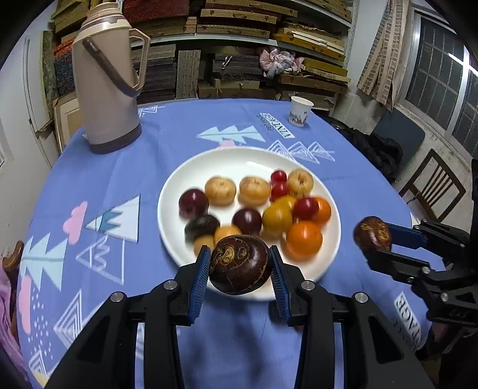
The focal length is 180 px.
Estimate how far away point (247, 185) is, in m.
0.26
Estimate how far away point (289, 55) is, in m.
1.06
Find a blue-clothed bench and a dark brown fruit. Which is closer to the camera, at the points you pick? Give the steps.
Blue-clothed bench: pixel (119, 168), depth ≈ 31.6 cm
Dark brown fruit: pixel (240, 263), depth ≈ 9.8 cm
Comparison: 9.8 < 31.6
Closer to the camera: dark brown fruit
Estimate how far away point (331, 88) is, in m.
1.23
